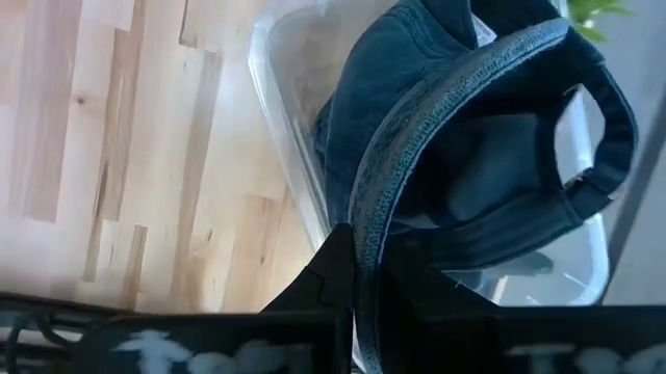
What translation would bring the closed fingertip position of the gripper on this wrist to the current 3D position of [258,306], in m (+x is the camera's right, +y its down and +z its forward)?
(-0.090, 0.115, 0.263)

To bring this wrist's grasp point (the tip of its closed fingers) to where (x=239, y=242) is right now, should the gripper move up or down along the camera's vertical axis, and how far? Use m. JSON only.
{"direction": "down", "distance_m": 0.042}

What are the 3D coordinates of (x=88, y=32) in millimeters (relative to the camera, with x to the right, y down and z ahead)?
(-222, -141, 308)

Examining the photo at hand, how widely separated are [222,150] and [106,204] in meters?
0.128

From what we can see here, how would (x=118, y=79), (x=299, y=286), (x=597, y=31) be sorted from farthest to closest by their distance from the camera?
(x=597, y=31)
(x=118, y=79)
(x=299, y=286)

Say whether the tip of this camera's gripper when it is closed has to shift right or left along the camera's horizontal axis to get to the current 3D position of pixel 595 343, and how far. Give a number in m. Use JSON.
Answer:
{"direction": "right", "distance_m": 0.017}

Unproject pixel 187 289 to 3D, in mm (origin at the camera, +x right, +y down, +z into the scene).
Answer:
(-153, 111, 360)

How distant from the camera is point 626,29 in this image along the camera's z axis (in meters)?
0.361

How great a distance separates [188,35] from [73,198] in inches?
7.76

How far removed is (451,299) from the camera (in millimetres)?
61

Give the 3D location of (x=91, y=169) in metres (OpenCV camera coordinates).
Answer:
(-0.235, -0.016, 0.329)

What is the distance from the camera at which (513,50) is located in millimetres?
80

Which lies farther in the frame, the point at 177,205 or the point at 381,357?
the point at 177,205

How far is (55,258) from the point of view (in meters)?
0.340

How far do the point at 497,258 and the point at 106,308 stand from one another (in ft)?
1.261

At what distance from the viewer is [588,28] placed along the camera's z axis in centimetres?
35.0

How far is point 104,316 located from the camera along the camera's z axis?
1.126 feet

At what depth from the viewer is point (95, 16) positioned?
0.306m

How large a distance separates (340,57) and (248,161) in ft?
0.458

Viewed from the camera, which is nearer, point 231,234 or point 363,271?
point 363,271

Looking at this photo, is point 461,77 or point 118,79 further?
point 118,79

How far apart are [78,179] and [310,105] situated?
0.240 meters

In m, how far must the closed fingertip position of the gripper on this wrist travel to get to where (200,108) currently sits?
0.277

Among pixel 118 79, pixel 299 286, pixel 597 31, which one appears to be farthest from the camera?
pixel 597 31

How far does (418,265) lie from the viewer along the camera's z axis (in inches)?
3.01

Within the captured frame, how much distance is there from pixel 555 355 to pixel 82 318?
42.1 cm

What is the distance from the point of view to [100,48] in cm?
31.1
